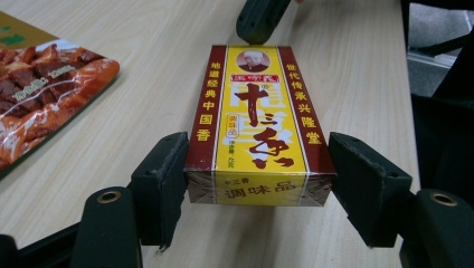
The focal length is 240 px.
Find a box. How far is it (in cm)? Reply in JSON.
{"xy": [258, 163], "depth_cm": 8.2}
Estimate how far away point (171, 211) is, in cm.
7.4
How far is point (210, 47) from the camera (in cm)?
21.0
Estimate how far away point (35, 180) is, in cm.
14.3
